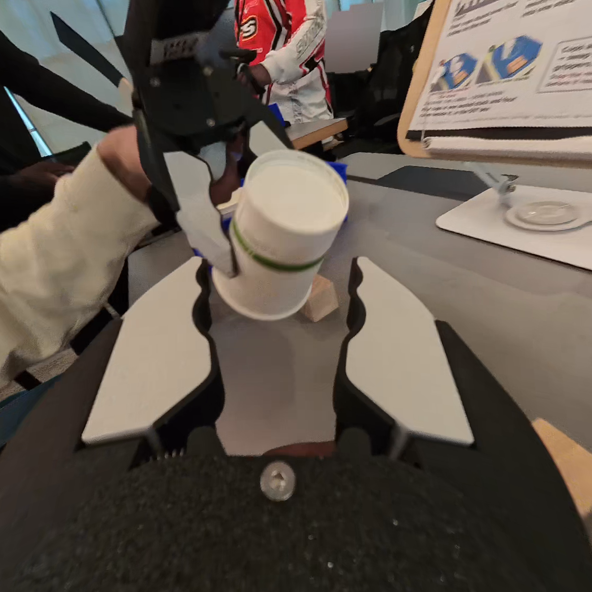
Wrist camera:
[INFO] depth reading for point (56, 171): 55.9 centimeters
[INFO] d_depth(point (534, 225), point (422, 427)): 31.9 centimeters
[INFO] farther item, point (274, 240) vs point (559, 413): point (559, 413)
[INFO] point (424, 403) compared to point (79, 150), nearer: point (424, 403)
